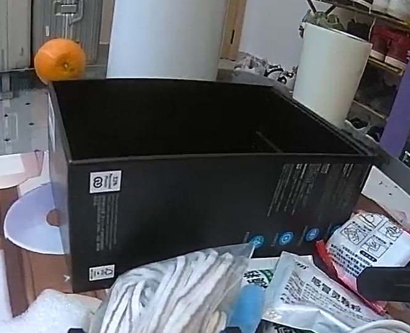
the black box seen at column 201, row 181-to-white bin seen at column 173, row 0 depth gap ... 23.8 cm.
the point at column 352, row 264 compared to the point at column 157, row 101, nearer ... The point at column 352, row 264.
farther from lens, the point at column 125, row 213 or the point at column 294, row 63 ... The point at column 294, row 63.
